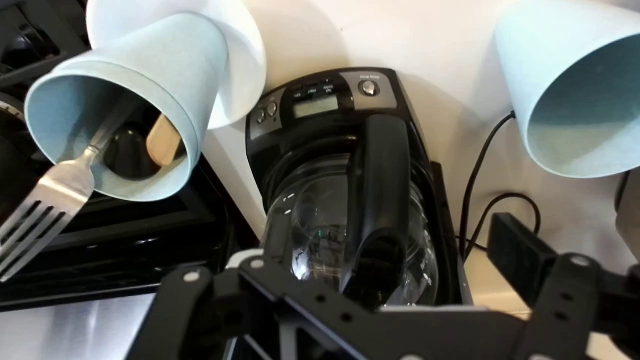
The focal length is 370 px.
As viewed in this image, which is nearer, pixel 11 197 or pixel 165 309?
pixel 165 309

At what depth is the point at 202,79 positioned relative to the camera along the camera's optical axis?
0.235 m

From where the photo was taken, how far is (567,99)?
0.796ft

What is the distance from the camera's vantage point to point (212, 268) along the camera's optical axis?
1.400 ft

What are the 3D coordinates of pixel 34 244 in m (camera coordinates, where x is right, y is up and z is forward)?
(-0.165, -0.035, 0.210)

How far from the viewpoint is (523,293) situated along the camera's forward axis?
0.133m

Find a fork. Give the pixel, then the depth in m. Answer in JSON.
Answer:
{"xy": [70, 185], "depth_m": 0.213}

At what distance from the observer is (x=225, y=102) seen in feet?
1.022

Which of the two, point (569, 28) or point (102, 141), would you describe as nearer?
point (569, 28)

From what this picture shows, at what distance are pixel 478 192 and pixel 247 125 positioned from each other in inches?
10.18

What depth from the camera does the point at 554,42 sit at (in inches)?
7.71

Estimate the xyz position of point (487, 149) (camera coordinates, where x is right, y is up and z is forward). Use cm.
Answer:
(16.5, 3.3, 36.6)

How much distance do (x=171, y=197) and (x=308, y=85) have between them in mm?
217

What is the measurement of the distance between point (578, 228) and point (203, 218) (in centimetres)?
42.4

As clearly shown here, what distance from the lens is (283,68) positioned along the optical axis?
0.328 metres

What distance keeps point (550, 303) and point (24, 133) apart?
1.478 feet

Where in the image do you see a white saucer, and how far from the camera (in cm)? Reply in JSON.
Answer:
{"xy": [245, 65], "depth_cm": 29.8}

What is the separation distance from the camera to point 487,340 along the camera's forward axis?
8.6 cm

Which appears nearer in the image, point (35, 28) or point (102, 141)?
point (102, 141)
